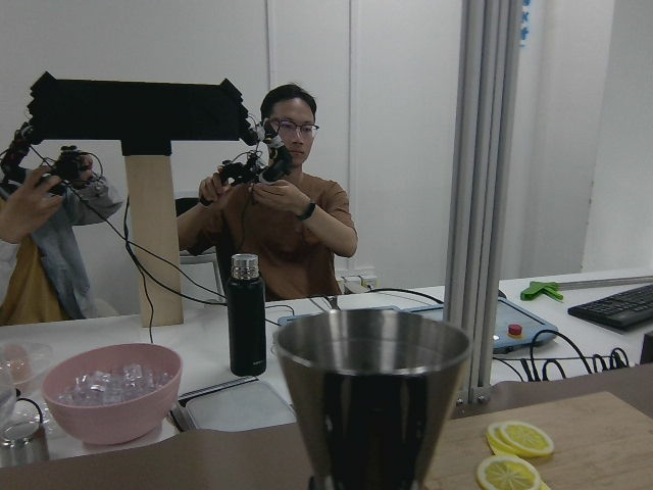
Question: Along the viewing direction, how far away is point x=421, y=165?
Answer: About 256.8 cm.

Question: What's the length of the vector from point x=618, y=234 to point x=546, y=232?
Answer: About 41.0 cm.

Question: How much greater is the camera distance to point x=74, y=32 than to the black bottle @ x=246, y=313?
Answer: Roughly 116.5 cm.

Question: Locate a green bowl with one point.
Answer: No green bowl in view, so I can't say.

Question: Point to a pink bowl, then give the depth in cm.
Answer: x=107, y=391, 70.2 cm

